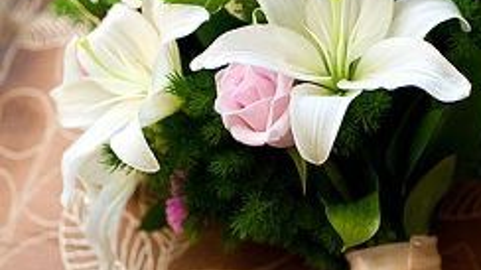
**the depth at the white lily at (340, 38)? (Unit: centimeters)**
84.7 centimeters

